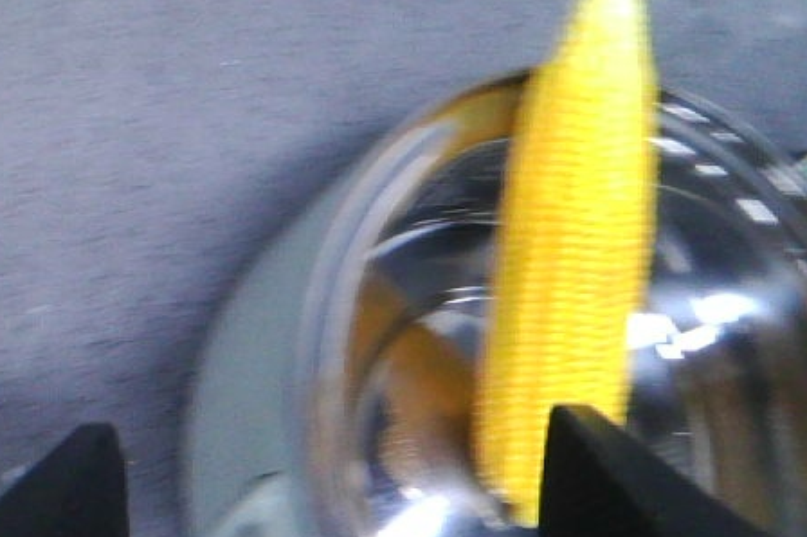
The corn at <575, 236> sideways from the fingers: how far?
1: right: 7.8 centimeters
2: left: 7.8 centimeters
1
find the forward offset of the corn at <575, 236> from the fingertips along the tool axis
1: 7.0 centimeters
2: 3.2 centimeters
3: 1.5 centimeters
4: 15.3 centimeters
4
